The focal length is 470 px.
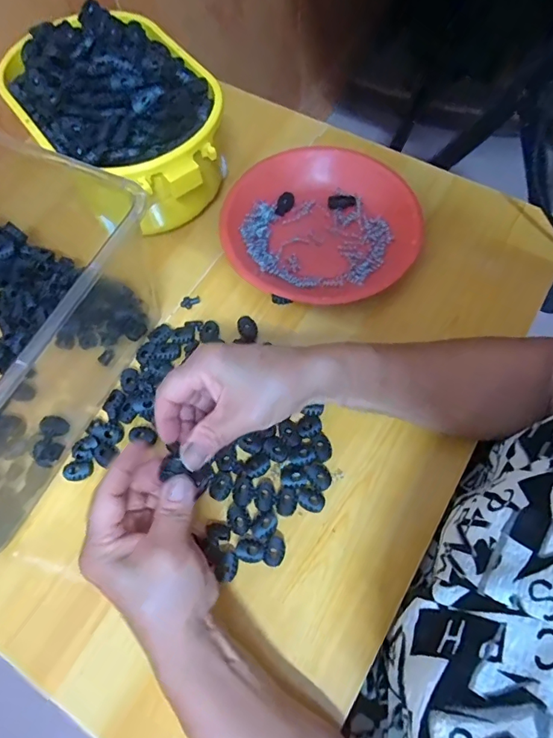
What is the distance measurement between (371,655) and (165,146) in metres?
0.44

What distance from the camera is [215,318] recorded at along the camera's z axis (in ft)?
1.51

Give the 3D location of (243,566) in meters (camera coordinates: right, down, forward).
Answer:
(-0.025, 0.149, 0.350)

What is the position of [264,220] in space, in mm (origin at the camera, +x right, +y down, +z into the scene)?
(-12, -155, 488)

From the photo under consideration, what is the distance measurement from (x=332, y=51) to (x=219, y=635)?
4.678 feet

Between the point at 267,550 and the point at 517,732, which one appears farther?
the point at 267,550

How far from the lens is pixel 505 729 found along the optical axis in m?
0.20

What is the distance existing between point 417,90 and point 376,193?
3.174ft

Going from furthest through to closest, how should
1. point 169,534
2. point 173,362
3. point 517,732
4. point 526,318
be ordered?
point 526,318
point 173,362
point 169,534
point 517,732

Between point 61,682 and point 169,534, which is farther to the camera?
point 61,682

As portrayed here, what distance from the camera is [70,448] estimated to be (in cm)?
40.0

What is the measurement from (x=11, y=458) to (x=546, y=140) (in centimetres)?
136.4

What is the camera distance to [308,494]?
37.2cm

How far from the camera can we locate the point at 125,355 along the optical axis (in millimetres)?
434

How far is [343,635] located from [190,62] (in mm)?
519

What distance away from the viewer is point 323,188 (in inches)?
19.77

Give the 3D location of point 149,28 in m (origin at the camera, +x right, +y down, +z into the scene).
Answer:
(-0.127, -0.340, 0.470)

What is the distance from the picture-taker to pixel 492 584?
230mm

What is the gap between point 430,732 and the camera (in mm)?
217

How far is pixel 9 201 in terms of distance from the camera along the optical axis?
1.603 feet

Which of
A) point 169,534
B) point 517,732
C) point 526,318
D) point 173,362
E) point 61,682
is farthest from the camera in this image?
point 526,318

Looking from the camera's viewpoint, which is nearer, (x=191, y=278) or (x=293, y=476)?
(x=293, y=476)

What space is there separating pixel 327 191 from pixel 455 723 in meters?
0.46
